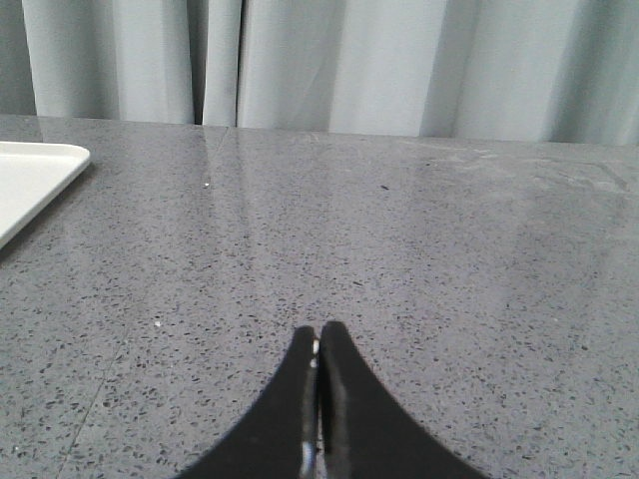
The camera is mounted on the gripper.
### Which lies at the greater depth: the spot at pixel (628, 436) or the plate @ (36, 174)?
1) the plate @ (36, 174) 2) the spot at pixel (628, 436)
1) the plate @ (36, 174)

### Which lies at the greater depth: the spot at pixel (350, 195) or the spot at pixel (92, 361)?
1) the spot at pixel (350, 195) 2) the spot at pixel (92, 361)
1) the spot at pixel (350, 195)

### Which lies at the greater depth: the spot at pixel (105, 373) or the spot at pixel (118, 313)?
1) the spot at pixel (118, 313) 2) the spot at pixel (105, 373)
1) the spot at pixel (118, 313)

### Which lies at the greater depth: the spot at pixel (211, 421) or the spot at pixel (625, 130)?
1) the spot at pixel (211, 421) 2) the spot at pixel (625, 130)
2) the spot at pixel (625, 130)

